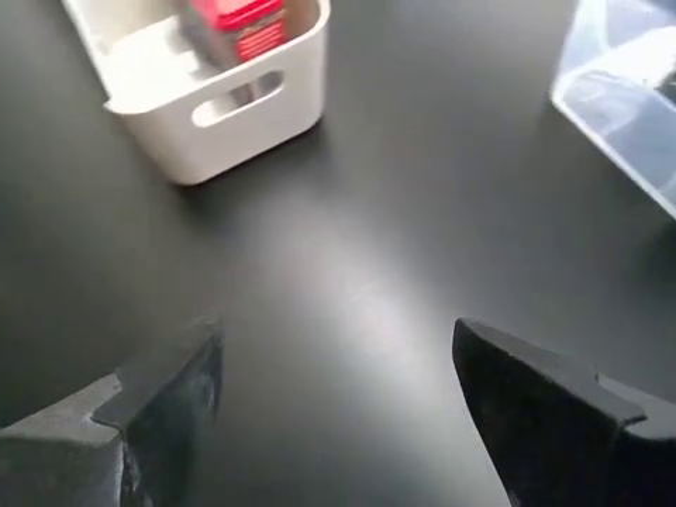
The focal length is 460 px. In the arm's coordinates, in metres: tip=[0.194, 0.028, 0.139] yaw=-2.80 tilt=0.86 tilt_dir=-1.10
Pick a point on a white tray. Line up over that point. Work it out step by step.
White tray: pixel (223, 114)
Where the gripper would land: (359, 423)
Gap right in the image ≈ -0.069 m
Gap up in the image ≈ 0.168 m
Image right, in the arm's axes = (cos(yaw), sin(yaw)) = (cos(-2.80), sin(-2.80)) = (-0.942, -0.335)
Image up, in the arm's axes = (-sin(yaw), cos(yaw)) = (0.335, -0.942)
Move = gap right × image right + gap up × image up = -0.069 × (-0.942, -0.335) + 0.168 × (0.335, -0.942) = (0.121, -0.135) m
Target = tip + move = (0.194, 0.028) + (0.121, -0.135) = (0.315, -0.107) m
Length of the move = √(0.121² + (-0.135)²) = 0.181 m
Lined up already (within 0.02 m)? 0.181 ≥ 0.02, so no
